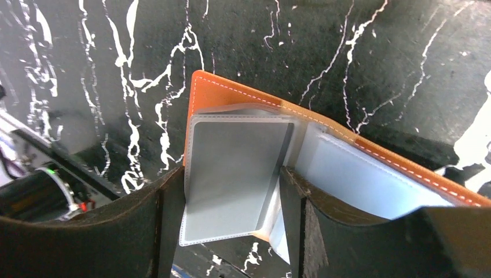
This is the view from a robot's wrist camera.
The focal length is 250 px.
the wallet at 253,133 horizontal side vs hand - right
